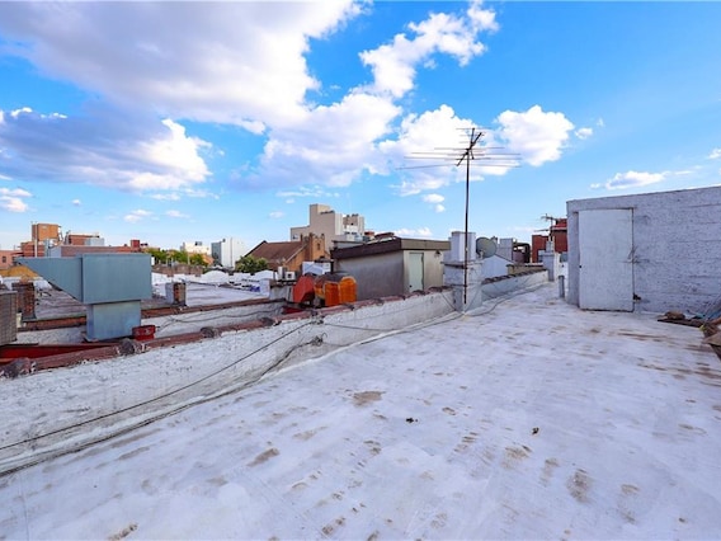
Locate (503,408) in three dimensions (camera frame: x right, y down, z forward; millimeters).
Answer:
(1726, 1673, 4136)

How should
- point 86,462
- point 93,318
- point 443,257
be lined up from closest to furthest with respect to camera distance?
1. point 86,462
2. point 93,318
3. point 443,257

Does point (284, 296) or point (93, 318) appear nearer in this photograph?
point (93, 318)

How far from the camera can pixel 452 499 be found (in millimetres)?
2594

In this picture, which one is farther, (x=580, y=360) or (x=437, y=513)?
(x=580, y=360)

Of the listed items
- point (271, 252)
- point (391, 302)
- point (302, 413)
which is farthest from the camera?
point (271, 252)

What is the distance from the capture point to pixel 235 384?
4.91 m

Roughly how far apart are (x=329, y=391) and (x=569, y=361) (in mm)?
4209

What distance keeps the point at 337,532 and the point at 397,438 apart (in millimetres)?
1270

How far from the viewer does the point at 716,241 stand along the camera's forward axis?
31.9 feet

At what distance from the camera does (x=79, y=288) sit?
495 cm

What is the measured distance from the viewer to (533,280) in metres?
20.2

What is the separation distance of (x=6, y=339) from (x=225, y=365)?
260 centimetres

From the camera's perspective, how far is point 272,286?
11.0 metres

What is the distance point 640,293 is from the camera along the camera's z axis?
10904mm

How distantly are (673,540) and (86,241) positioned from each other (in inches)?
1016

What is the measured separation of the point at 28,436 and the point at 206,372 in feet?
5.73

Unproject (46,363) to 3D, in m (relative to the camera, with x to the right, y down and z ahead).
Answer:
(-3.08, 0.92, 3.37)

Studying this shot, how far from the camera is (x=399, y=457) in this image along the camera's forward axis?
3.13 m

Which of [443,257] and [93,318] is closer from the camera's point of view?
[93,318]

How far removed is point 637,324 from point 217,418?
10.3m

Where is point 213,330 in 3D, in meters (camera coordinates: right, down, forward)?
(-2.06, 0.85, 4.80)

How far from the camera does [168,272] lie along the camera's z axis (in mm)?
36098
